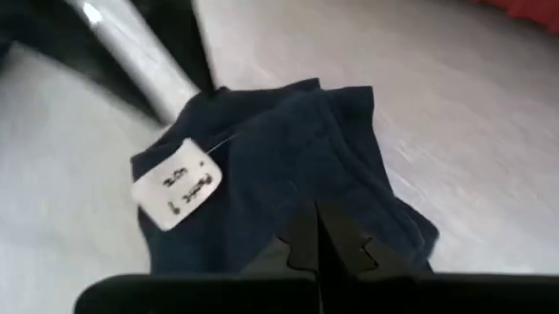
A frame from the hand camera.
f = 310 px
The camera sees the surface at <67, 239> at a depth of 21.7 cm.
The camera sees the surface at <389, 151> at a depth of 22.7 cm.
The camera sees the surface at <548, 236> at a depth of 18.8 cm.
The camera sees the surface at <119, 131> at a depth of 25.9 cm.
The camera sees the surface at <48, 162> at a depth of 24.9 cm.
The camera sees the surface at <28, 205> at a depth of 23.2 cm.
